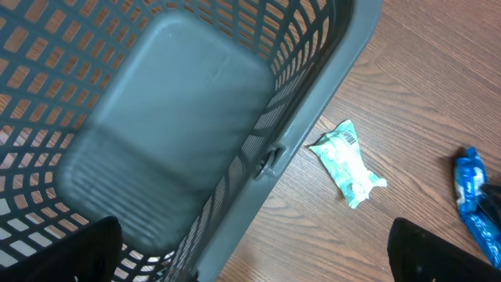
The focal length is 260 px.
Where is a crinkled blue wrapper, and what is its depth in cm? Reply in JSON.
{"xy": [470, 175], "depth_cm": 41.1}
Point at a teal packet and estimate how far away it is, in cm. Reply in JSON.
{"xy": [337, 148], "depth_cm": 43.8}
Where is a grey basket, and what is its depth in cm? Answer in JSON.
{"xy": [189, 83], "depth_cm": 41.8}
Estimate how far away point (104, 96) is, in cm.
40.8
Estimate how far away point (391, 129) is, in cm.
43.9
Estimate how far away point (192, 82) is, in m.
0.418
